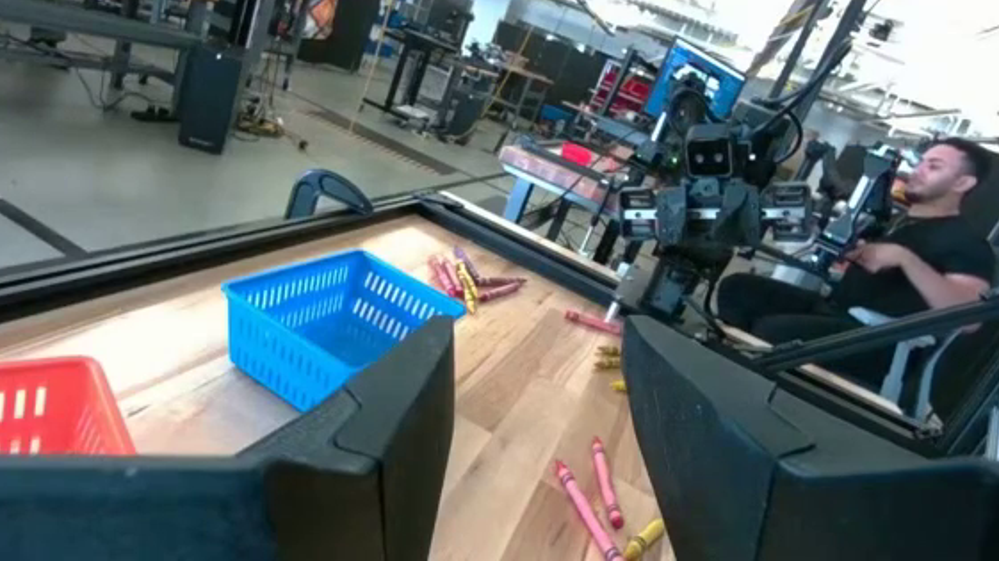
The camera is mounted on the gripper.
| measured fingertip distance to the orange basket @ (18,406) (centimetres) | 26 |
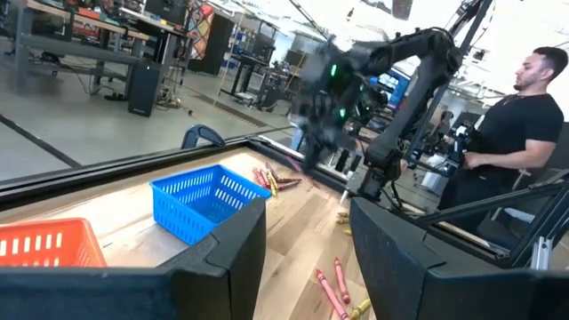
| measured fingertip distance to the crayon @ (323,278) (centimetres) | 32 |
